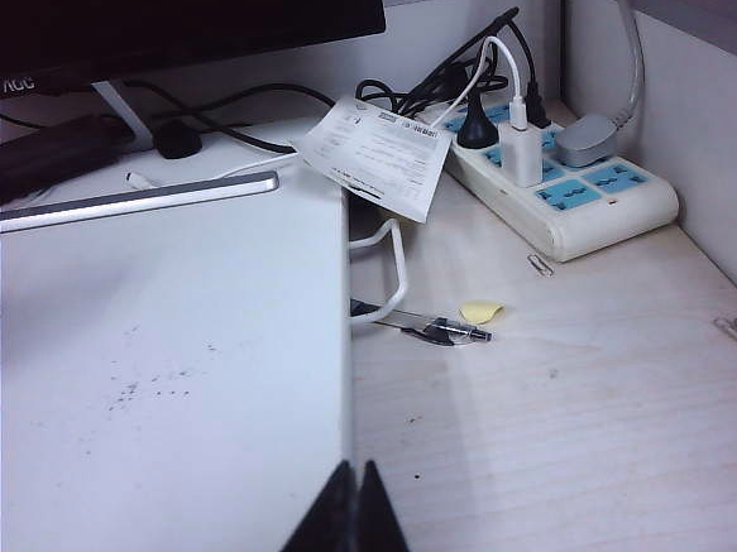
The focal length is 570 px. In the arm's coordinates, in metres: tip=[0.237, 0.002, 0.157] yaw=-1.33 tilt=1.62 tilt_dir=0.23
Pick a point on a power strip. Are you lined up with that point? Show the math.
Power strip: at (563, 178)
Spot straight below the gripper: below the picture
Offset right in the picture ≈ 0.103 m
Offset up in the picture ≈ 0.335 m
Picture right, in the arm's axes = (cos(yaw), sin(yaw)) = (cos(-1.33), sin(-1.33)) = (0.238, -0.971)
Picture up, in the arm's axes = (-sin(yaw), cos(yaw)) = (0.971, 0.238)
Move = offset right × picture right + offset up × picture up = 0.103 × (0.238, -0.971) + 0.335 × (0.971, 0.238) = (0.350, -0.020) m
Goal = tip + move = (0.237, 0.002) + (0.350, -0.020) = (0.587, -0.018) m
Length of the move = √(0.350² + (-0.020)²) = 0.351 m
Lined up (within 0.02 m)? 0.351 ≥ 0.02, so no
